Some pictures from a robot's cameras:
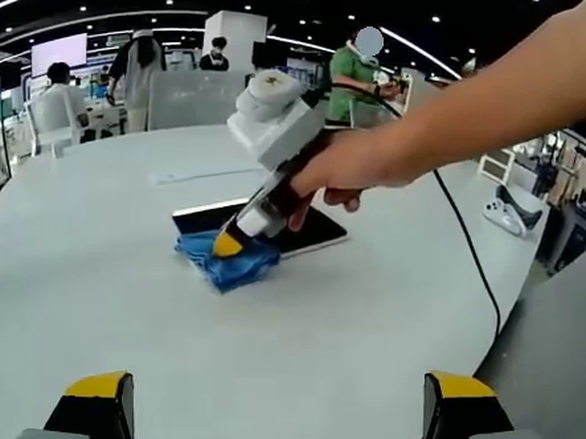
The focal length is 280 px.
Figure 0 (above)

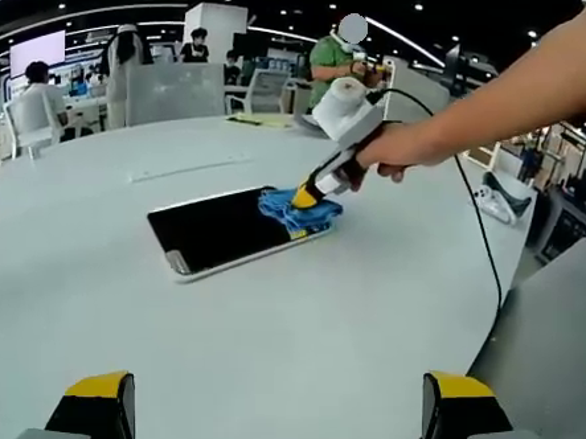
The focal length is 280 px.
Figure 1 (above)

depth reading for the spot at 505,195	66.8 cm
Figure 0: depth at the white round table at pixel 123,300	25.7 cm
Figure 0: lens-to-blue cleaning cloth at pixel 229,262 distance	31.3 cm
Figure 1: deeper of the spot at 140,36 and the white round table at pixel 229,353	the spot at 140,36
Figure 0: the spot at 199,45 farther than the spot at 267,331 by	487.4 cm
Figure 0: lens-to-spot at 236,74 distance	127.3 cm
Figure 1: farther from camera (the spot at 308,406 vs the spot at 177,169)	the spot at 177,169
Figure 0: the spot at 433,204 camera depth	65.4 cm
